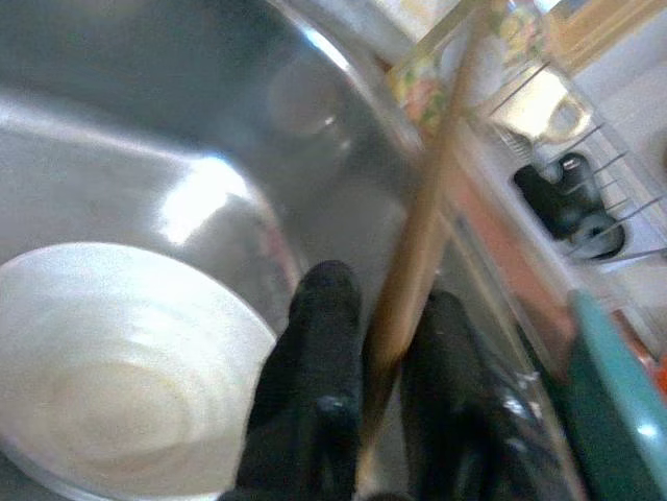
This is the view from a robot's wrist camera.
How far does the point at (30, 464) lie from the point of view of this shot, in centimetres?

around 19.5cm

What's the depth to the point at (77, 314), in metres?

around 0.246m

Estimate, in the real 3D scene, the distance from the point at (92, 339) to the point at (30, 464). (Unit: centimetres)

around 7.0cm

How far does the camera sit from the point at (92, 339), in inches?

around 9.7in

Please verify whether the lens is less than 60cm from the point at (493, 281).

yes

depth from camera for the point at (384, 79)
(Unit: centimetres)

around 36.1cm

